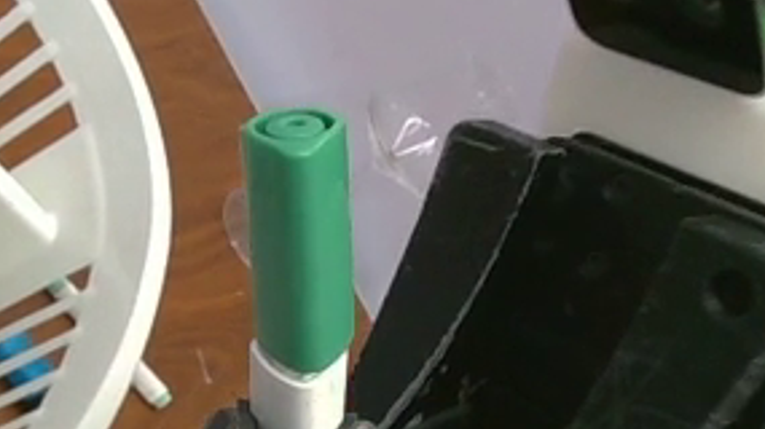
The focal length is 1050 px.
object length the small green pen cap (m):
0.032
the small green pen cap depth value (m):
0.118
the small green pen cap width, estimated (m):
0.012
